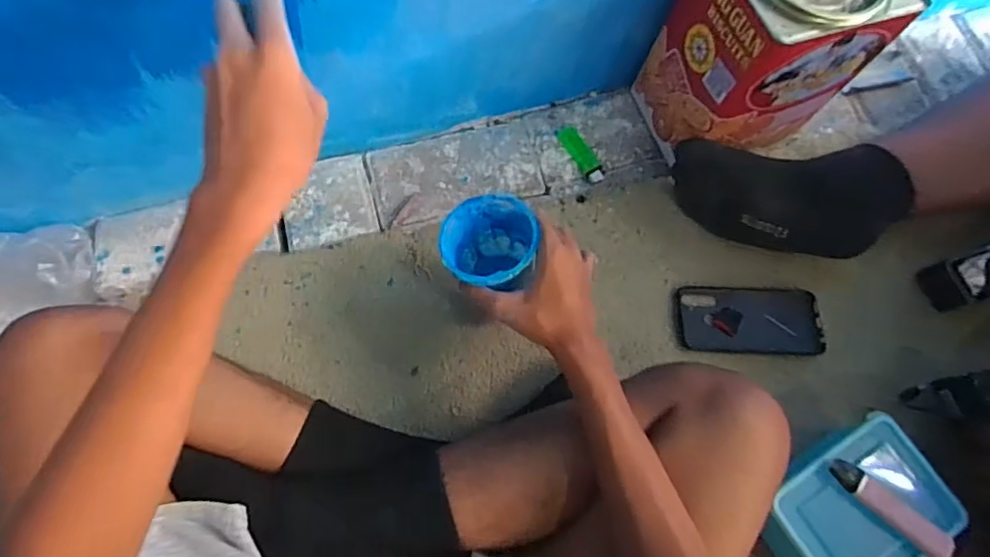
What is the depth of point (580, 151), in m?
0.721
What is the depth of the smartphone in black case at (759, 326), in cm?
65.4
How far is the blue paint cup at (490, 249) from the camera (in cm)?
58.0
